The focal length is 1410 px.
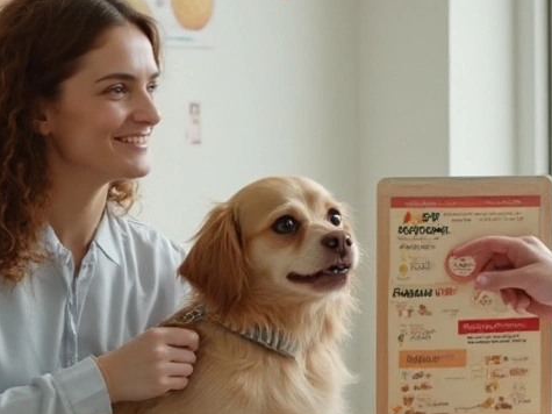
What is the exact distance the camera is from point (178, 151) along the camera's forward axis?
3.26m

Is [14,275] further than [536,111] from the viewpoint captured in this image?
No

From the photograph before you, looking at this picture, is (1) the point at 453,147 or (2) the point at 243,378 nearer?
(2) the point at 243,378

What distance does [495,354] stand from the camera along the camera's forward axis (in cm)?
202

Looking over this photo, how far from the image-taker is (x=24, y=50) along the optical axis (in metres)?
2.16

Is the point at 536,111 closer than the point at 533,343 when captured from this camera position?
No

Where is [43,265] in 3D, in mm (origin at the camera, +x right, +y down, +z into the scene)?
(-341, 87, 2098)

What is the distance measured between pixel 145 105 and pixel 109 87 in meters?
0.06

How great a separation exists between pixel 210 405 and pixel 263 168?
158 cm

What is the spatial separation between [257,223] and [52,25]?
1.51 ft

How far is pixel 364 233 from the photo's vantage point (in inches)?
140

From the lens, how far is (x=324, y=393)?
2.01 m

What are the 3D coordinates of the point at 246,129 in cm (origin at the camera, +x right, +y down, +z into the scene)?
(-7, -18, 338)

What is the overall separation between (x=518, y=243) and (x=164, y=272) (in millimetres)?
604

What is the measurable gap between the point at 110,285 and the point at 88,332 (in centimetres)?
8

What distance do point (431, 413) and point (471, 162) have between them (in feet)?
4.67

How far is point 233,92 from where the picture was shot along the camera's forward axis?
3.36 meters

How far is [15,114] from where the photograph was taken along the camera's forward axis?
213cm

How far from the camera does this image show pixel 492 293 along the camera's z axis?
6.59 feet

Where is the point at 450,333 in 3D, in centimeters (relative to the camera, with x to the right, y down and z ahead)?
(25, 18, 201)

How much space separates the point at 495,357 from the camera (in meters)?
2.02
